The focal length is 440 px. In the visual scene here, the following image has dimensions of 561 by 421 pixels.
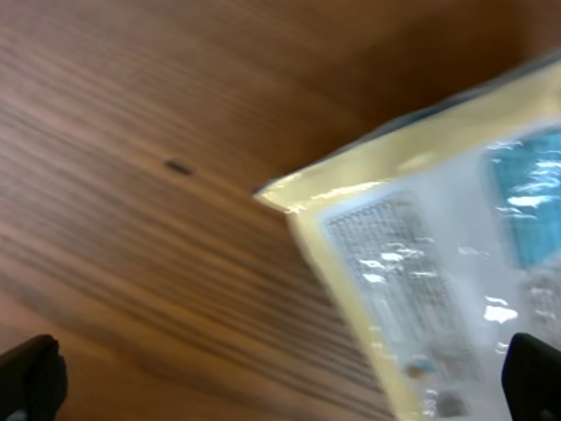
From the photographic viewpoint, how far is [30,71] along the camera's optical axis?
0.18 meters

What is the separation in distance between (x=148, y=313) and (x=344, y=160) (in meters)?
0.13

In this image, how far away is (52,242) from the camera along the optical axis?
21.9cm

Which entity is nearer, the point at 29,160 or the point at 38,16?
the point at 38,16

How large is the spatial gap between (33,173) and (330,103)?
139 mm

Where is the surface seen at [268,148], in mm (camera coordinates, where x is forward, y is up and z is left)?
(198, 28, 5)

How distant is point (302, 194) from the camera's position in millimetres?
204

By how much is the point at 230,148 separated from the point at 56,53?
0.08m

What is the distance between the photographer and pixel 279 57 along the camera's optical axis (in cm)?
18.0

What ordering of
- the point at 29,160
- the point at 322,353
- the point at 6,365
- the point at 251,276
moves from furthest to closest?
the point at 322,353, the point at 251,276, the point at 29,160, the point at 6,365

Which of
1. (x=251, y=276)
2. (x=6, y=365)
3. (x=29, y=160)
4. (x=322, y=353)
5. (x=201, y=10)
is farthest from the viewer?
(x=322, y=353)

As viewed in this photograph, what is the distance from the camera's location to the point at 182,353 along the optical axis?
0.25 metres

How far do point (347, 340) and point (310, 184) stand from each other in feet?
0.33

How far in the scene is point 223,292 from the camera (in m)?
0.23

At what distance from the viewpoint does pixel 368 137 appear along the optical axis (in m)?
0.19

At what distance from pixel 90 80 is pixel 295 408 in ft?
0.72

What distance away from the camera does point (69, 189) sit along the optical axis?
0.676ft

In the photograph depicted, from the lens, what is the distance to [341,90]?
7.33 inches

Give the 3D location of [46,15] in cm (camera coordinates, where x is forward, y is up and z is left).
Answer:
(17.2, 7.7, 9.2)

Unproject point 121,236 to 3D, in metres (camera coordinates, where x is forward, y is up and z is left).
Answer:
(0.218, -0.013, 0.078)

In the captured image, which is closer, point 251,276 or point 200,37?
point 200,37

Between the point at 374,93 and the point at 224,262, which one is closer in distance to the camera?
the point at 374,93

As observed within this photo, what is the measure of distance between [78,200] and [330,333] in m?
0.15
